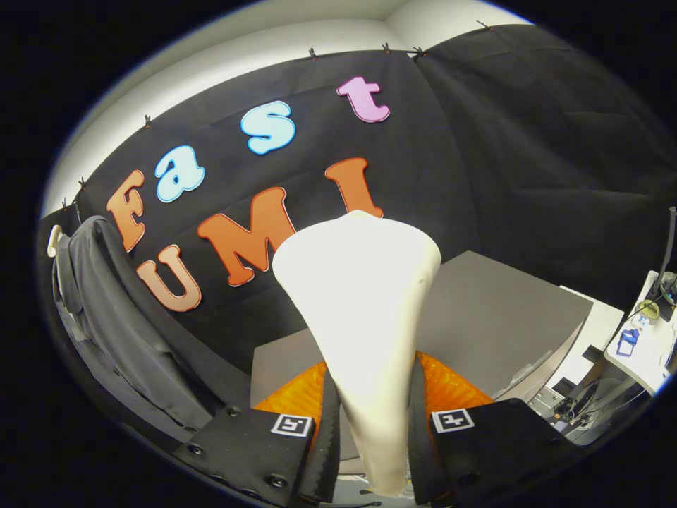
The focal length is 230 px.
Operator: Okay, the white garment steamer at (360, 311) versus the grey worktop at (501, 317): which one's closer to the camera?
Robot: The white garment steamer, it seems.
